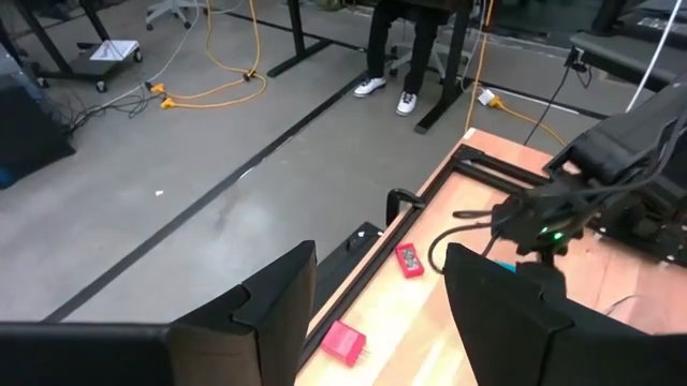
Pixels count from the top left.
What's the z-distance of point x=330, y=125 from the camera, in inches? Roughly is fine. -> Approximately 92 inches.
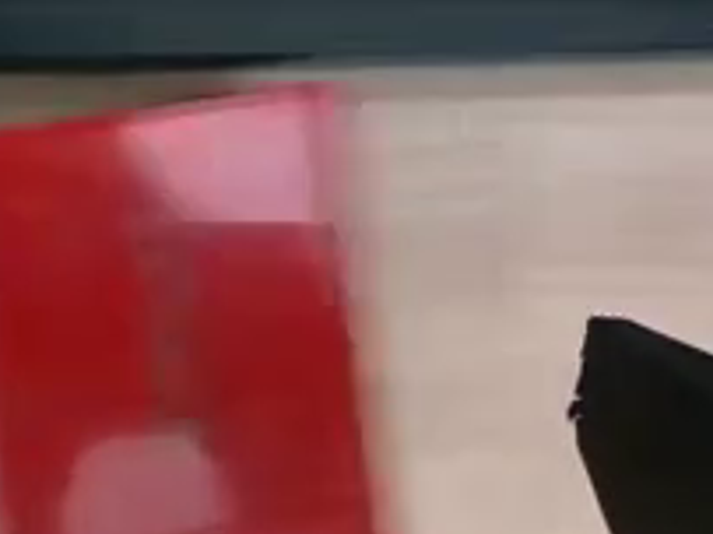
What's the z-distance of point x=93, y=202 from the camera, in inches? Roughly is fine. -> Approximately 5 inches.
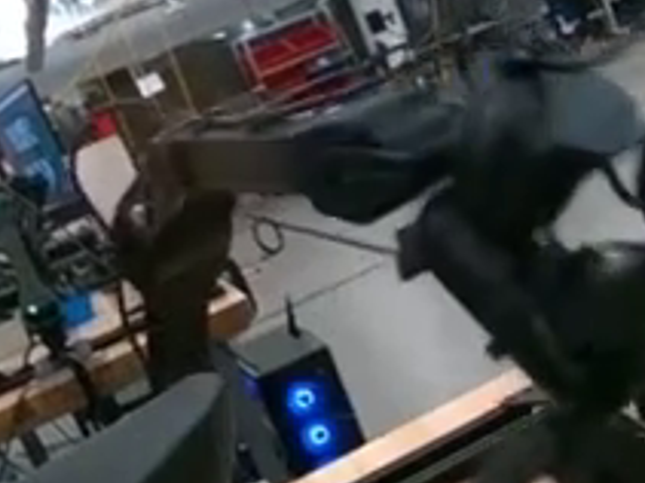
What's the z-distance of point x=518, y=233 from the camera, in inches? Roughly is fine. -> Approximately 18 inches.
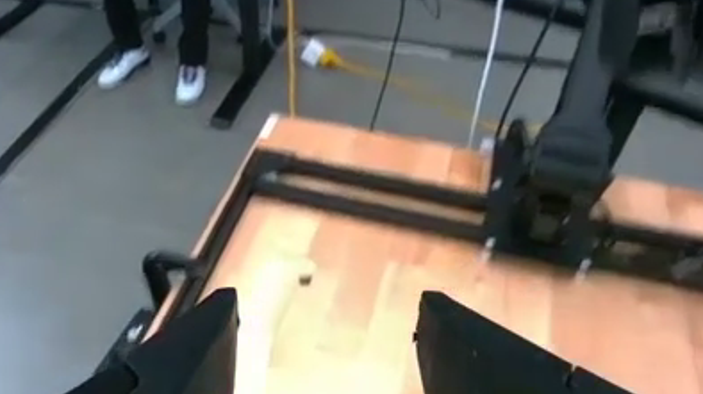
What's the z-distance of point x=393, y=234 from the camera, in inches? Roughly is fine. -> Approximately 29 inches.
